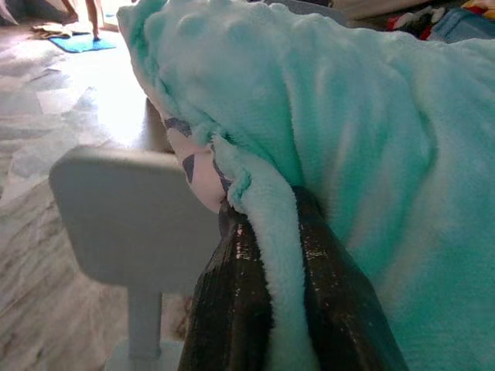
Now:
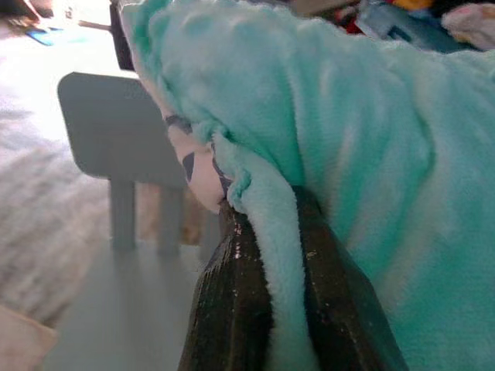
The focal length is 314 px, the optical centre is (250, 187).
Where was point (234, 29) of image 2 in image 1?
moved
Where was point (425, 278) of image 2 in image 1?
moved
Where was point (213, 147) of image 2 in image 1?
moved
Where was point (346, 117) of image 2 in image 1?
moved
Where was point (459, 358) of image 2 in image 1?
moved
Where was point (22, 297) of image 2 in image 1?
out of view
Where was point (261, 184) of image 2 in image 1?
moved
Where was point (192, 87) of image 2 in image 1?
moved
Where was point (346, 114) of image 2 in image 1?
moved
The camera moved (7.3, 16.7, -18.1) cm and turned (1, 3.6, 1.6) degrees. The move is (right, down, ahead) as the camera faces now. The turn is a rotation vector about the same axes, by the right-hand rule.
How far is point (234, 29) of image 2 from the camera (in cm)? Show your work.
Same point in image 1: it moved, so can't triangulate
Depth ≈ 10.3 cm
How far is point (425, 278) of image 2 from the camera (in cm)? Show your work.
Same point in image 1: it moved, so can't triangulate
Depth ≈ 8.1 cm
